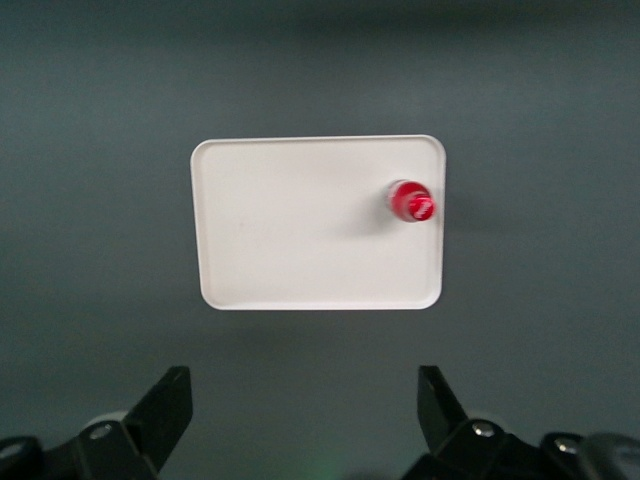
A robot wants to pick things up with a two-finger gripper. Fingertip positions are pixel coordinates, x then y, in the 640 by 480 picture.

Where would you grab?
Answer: [[388, 198], [443, 207]]

